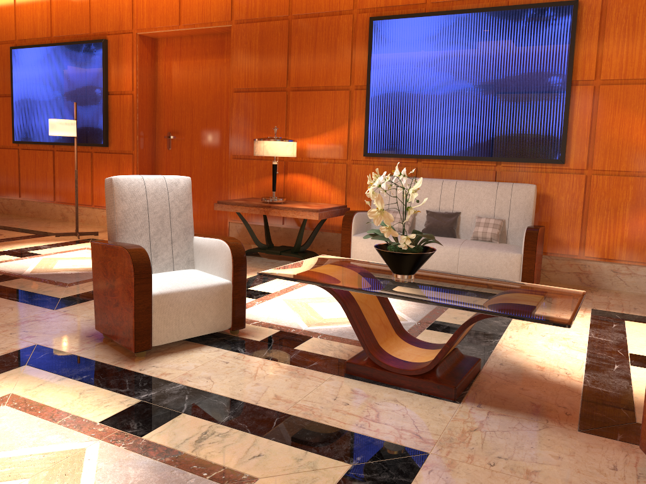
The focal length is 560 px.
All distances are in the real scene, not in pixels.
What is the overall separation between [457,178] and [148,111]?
4424 millimetres

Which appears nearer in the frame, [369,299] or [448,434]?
[448,434]

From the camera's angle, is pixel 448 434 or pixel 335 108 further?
pixel 335 108

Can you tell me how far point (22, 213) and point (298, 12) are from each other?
5604 mm

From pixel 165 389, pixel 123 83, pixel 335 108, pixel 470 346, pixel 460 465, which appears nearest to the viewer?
pixel 460 465

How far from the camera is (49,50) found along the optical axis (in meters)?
8.08

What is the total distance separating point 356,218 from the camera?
17.9 ft

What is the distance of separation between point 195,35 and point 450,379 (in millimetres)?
6123

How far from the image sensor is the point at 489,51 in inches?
210

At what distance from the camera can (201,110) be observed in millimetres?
7465

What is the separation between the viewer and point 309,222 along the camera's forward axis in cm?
645

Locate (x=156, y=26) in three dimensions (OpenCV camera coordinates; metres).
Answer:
(-2.14, -2.49, 7.21)

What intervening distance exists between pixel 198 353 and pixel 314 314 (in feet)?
3.52

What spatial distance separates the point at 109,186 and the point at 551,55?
13.2ft

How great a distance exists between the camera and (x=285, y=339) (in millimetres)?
3429

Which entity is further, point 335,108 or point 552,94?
point 335,108

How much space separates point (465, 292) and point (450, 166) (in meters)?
3.13

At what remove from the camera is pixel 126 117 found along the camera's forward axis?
759 cm

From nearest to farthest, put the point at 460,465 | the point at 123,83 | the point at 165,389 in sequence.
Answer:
the point at 460,465 < the point at 165,389 < the point at 123,83

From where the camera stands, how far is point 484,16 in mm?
5332

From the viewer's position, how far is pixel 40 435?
7.18 ft

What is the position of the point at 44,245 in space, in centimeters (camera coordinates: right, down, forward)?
(-314, 29, 631)

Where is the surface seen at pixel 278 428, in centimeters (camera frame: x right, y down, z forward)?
(-18, 87, 231)
